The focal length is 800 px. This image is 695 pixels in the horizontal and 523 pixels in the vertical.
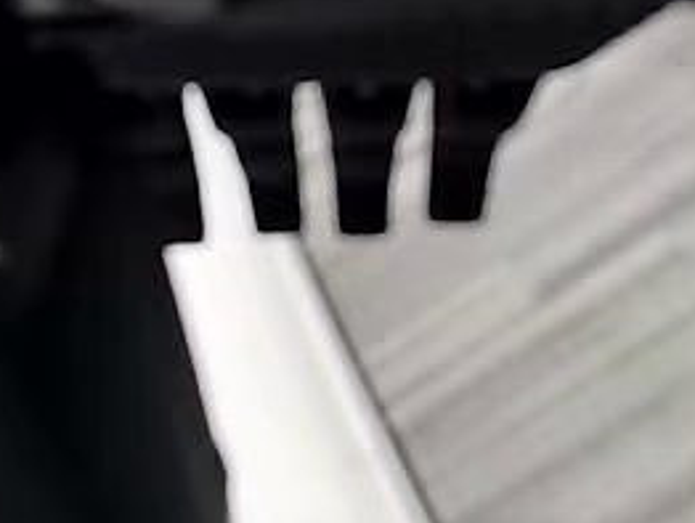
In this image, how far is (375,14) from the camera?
0.206 ft

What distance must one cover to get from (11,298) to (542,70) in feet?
0.17

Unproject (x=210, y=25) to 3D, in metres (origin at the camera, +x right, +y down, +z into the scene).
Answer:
(-0.011, -0.018, 0.062)

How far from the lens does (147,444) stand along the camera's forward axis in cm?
7.1

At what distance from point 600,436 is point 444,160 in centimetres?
69.3

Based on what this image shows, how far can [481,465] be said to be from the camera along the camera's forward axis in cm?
82.6

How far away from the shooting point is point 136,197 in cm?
7.1

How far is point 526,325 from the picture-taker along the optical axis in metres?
0.89

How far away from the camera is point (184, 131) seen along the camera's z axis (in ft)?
0.33

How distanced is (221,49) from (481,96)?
0.06 m

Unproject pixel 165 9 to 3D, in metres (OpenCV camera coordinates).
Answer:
(-0.014, -0.019, 0.059)

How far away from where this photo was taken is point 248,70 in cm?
7.0

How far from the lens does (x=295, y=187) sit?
140 millimetres

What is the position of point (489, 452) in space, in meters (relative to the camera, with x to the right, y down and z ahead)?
(0.147, 0.198, 0.829)

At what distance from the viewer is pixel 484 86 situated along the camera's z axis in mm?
114
